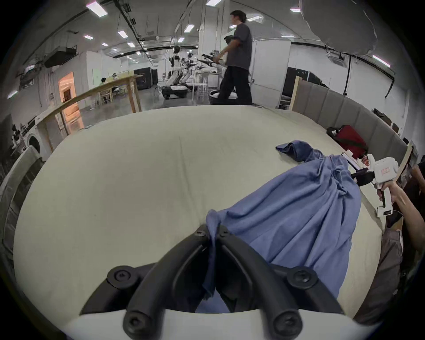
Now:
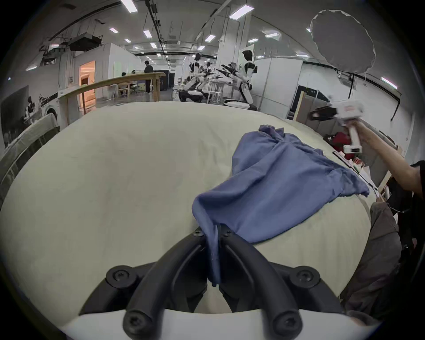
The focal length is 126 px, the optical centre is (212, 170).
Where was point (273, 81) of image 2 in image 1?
[261, 65]
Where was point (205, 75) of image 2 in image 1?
[187, 67]
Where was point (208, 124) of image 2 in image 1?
[175, 162]
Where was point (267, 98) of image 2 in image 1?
[256, 84]
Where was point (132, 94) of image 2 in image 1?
[115, 97]
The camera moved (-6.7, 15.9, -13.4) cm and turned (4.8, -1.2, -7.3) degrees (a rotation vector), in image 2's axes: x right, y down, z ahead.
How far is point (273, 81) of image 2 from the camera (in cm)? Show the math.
In image 1: (261, 65)
Lens distortion: too large to triangulate
Depth ≈ 244.1 cm
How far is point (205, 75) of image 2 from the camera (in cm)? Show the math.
In image 1: (187, 67)
Lens distortion: too large to triangulate
Depth ≈ 290.0 cm
